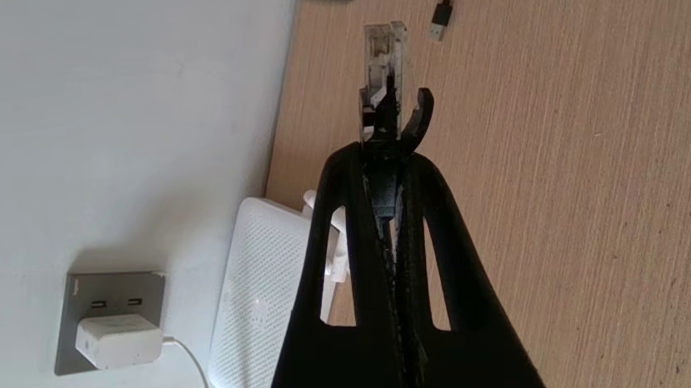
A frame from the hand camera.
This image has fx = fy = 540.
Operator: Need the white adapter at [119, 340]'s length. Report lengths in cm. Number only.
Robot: 7
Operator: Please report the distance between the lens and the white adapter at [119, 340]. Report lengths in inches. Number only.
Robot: 17
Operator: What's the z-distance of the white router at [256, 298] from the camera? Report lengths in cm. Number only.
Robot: 51
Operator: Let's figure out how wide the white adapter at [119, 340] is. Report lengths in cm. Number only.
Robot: 4
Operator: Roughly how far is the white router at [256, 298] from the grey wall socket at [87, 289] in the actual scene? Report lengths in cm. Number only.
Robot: 15
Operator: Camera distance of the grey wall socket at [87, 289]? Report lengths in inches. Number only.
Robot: 18
